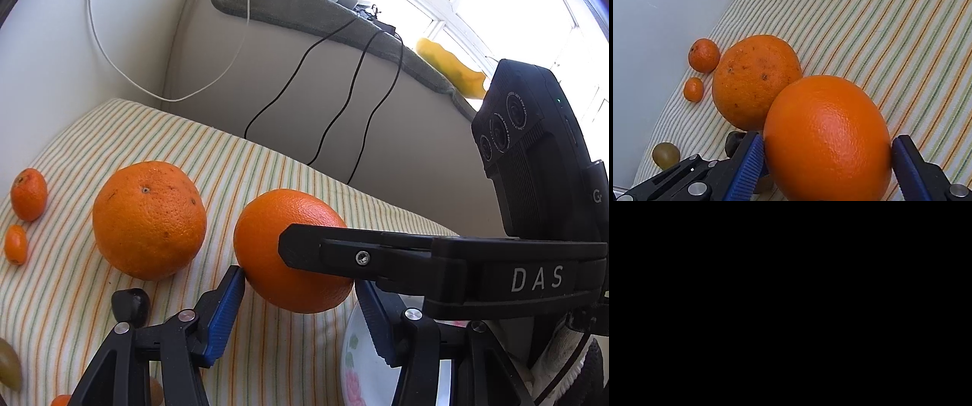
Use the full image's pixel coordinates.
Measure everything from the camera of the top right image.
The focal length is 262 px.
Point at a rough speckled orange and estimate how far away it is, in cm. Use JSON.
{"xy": [756, 80], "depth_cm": 16.3}
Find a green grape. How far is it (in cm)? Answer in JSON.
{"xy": [667, 154], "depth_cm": 23.3}
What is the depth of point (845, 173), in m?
0.099
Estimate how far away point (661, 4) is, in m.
0.259
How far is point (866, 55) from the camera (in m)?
0.183
